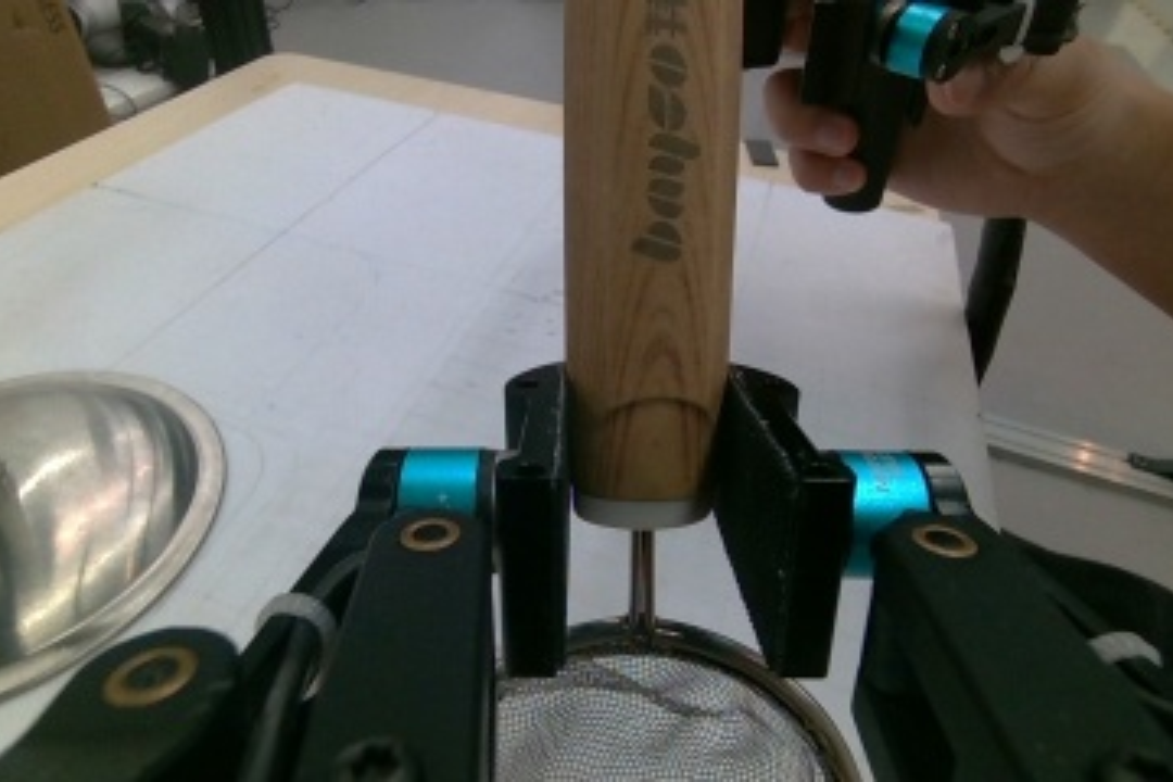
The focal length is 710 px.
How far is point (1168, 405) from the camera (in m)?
1.344
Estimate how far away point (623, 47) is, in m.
0.080
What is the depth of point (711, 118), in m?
0.081
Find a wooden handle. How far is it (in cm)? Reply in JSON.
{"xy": [650, 99], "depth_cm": 8.0}
